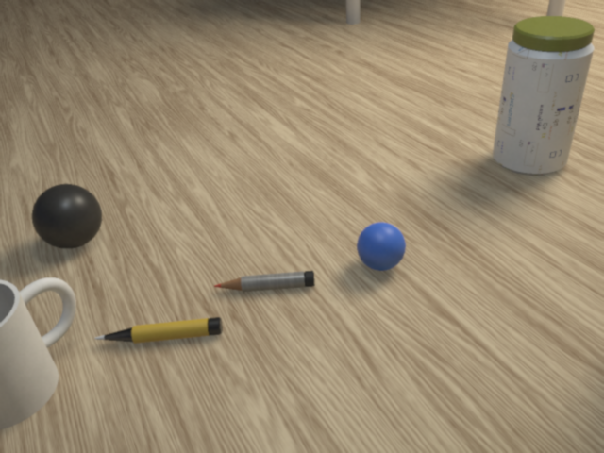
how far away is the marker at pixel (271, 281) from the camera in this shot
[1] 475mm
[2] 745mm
[1]
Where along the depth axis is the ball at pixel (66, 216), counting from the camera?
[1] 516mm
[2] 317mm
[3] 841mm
[1]
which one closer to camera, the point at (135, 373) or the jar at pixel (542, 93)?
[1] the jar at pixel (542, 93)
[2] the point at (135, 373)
[2]
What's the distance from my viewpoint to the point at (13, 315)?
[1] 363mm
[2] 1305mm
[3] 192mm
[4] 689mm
[1]
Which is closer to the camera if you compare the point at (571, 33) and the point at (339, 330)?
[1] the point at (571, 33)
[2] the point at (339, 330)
[2]
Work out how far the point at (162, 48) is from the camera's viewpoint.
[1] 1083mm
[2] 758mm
[1]
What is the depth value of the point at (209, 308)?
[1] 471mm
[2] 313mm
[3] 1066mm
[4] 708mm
[1]
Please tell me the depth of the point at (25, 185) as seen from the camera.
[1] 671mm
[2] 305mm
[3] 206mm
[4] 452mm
[1]
